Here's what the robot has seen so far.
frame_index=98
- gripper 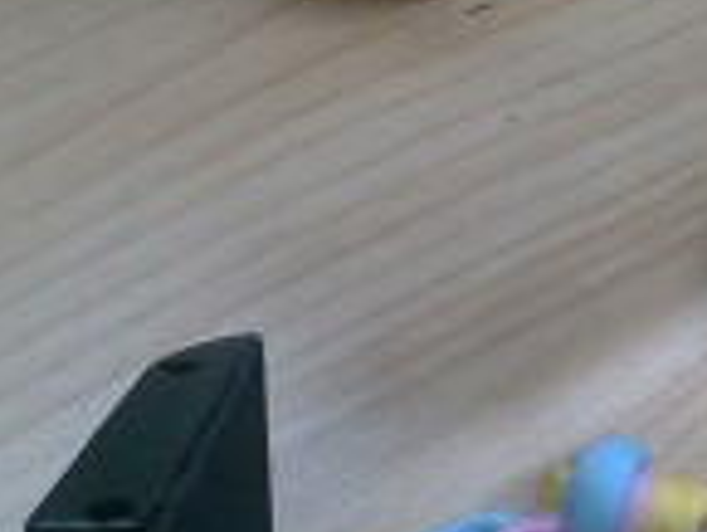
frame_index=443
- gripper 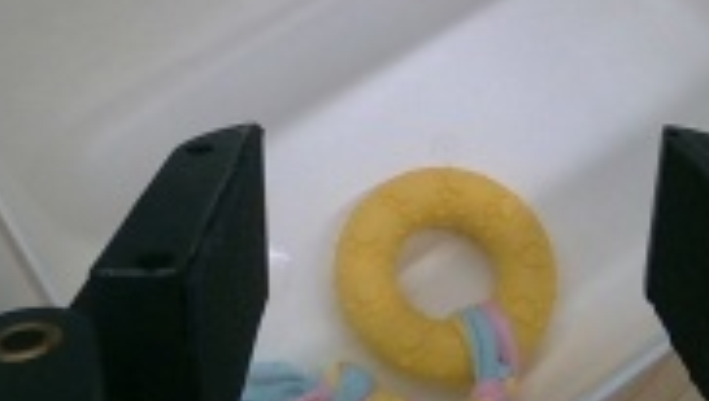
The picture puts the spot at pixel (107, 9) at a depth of 254 mm.
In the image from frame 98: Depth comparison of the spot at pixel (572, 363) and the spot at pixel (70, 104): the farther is the spot at pixel (70, 104).
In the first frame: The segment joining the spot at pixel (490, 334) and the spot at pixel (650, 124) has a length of 52 mm.
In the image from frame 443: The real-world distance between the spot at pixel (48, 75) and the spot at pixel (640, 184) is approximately 199 mm.
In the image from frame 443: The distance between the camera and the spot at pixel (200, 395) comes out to 78 mm.
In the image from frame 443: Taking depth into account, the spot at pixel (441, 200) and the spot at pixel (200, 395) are 198 mm apart.
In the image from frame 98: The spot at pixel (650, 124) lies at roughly 186 mm from the camera.
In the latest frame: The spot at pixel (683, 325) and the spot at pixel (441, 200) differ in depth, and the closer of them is the spot at pixel (683, 325).
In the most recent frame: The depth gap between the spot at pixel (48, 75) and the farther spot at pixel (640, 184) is 42 mm.
